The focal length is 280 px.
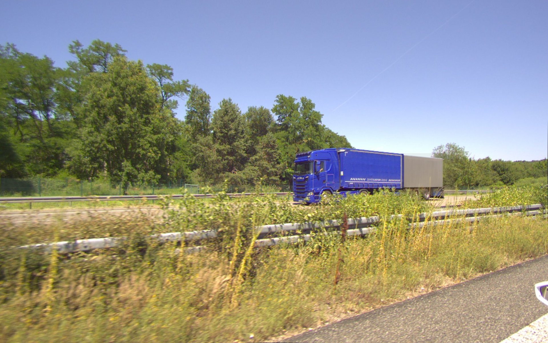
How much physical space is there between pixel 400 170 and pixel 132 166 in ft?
82.5

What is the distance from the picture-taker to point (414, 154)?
996 inches

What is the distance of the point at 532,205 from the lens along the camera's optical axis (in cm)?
803

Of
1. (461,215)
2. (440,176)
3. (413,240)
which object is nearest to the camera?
(413,240)

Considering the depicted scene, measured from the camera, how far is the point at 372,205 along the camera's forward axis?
5178 millimetres

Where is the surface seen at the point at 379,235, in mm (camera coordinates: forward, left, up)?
(4573, -1683, -960)

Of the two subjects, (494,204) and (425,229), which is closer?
(425,229)

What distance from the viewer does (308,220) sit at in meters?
4.39

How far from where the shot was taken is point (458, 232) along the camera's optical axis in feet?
17.7

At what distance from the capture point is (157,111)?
31002 mm

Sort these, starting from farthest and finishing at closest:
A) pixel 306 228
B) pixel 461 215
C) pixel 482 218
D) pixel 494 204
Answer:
pixel 494 204 > pixel 482 218 > pixel 461 215 > pixel 306 228

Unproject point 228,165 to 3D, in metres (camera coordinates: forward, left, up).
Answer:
(46.03, 7.81, 1.30)

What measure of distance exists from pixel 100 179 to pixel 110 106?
53.7 ft

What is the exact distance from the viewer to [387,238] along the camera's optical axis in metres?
4.86

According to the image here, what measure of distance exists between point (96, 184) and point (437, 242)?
137 feet

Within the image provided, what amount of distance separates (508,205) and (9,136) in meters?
37.0

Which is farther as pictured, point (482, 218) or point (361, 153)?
point (361, 153)

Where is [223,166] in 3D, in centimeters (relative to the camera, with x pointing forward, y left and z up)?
(4241, 791, 98)

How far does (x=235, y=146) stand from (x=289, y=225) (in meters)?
40.7

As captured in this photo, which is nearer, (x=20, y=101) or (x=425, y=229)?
(x=425, y=229)

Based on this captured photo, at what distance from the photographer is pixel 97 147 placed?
91.2 ft

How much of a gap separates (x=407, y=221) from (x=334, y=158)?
1560cm

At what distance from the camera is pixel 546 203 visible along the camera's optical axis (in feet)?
31.7
